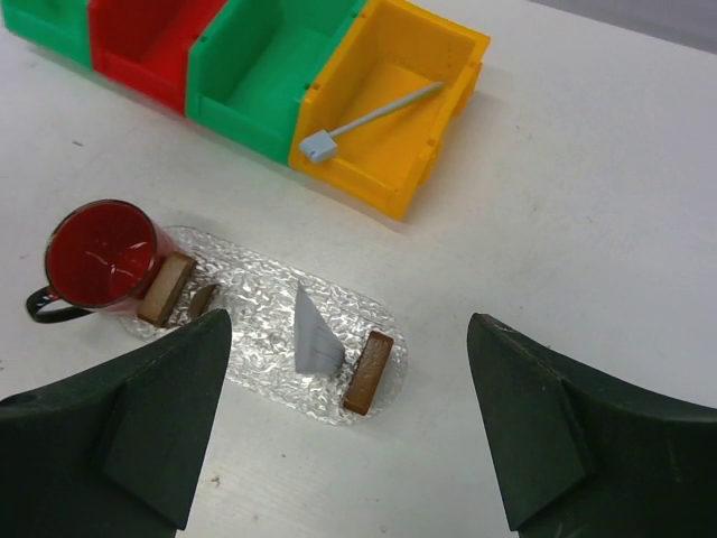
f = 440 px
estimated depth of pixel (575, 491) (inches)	3.1
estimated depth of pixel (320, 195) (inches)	17.5
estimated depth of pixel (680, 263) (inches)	16.4
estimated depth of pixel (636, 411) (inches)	2.5
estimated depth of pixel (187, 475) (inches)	4.4
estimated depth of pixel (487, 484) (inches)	14.5
